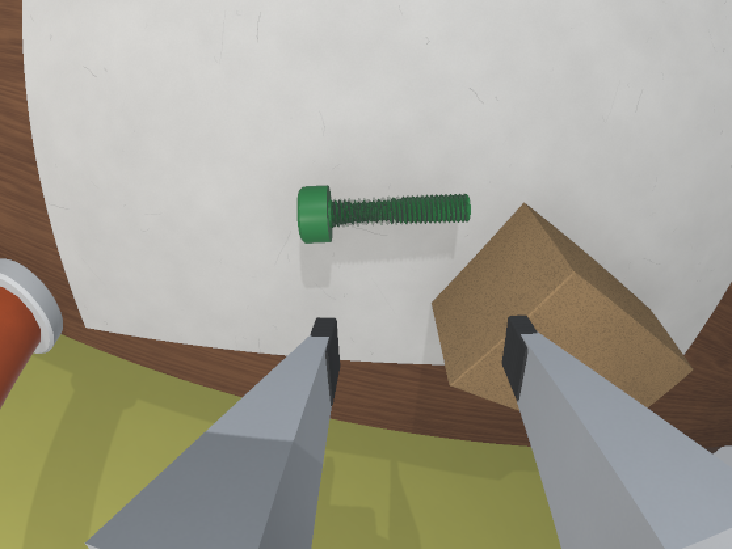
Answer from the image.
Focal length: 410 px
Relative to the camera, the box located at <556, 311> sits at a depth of 183 mm.
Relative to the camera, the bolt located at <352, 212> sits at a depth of 209 mm.
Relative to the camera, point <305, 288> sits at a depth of 263 mm.
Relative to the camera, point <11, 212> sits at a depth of 222 mm.
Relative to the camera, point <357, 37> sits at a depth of 174 mm.
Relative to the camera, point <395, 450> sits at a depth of 691 mm.
